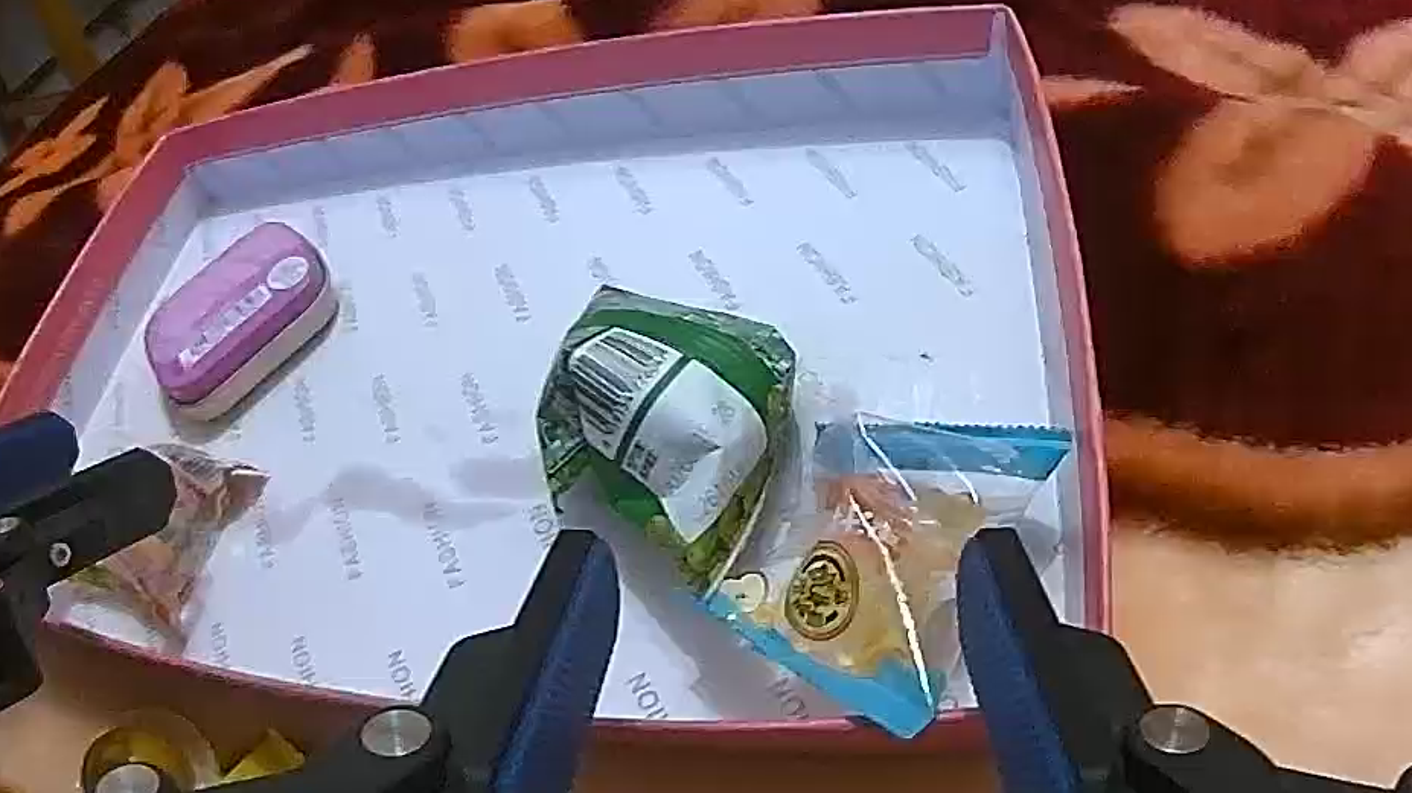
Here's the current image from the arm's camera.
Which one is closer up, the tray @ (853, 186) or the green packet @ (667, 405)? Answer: Pretty sure it's the green packet.
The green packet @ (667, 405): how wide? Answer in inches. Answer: I'd say 1.7 inches.
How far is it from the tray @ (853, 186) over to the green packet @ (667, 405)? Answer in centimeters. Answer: ~9.8 centimeters
